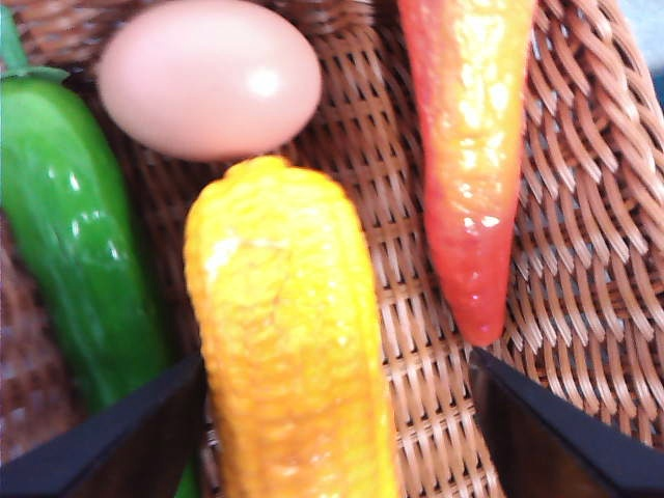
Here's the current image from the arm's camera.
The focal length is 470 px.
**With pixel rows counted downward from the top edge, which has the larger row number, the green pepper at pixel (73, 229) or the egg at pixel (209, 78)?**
the green pepper

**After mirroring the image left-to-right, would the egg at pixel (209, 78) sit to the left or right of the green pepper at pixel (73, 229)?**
left

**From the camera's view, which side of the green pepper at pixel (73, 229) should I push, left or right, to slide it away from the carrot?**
right

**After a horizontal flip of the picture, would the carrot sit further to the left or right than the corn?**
left

